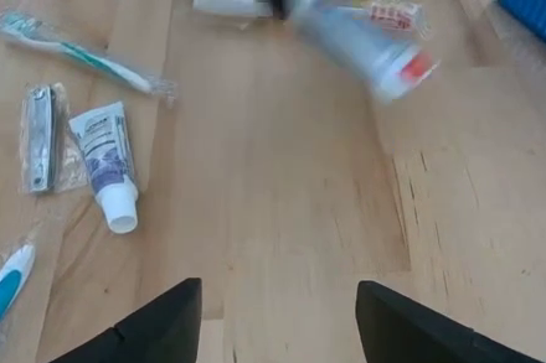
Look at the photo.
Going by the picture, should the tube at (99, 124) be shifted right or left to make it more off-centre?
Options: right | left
left
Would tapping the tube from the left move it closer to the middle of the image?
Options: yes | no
yes
